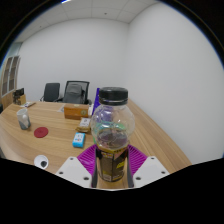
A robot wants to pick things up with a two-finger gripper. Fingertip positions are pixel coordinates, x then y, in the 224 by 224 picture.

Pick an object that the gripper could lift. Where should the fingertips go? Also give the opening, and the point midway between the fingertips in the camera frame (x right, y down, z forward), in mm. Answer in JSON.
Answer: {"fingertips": [[72, 139], [86, 141]], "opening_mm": 64, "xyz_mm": [-141, 124, 342]}

